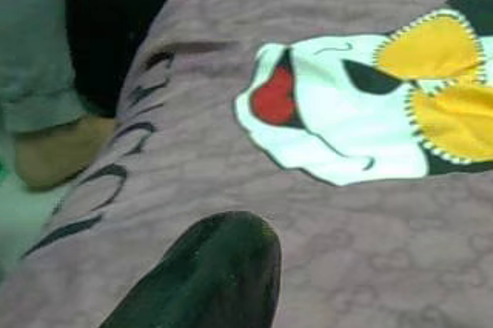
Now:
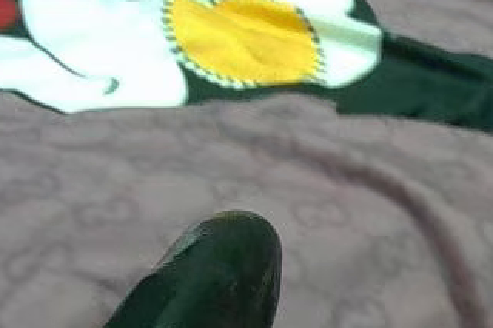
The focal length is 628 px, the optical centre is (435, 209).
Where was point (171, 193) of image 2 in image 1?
[440, 245]
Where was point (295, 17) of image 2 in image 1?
out of view
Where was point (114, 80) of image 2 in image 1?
[372, 159]
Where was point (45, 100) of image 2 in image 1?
[322, 176]
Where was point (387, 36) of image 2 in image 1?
out of view
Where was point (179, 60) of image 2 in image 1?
[419, 141]
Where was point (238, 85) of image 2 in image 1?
[467, 162]
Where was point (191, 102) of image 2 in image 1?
[433, 174]
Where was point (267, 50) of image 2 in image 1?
[487, 130]
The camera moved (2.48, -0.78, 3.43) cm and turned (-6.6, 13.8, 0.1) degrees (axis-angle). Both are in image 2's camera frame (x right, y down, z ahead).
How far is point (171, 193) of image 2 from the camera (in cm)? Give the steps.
In image 1: (440, 245)
Lens distortion: small
Corrected for the turn = (440, 245) rotated by (6.6, -13.8, -0.1) degrees = (286, 172)
Shift in x = 286 − 171 = 115 px
Pixels from centre = 286 − 435 = -149 px
Depth = (focal length × move right − pixels from centre × move ahead) / shift = (628 × 2.48 − (-149) × 3.43) / 115 = (1557.44 − (-511.07)) / 115 = 2068.51 / 115 = 18.0 cm
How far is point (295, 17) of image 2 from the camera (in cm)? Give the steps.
In image 1: out of view, so can't triangulate
Estimated depth ≈ 29.4 cm
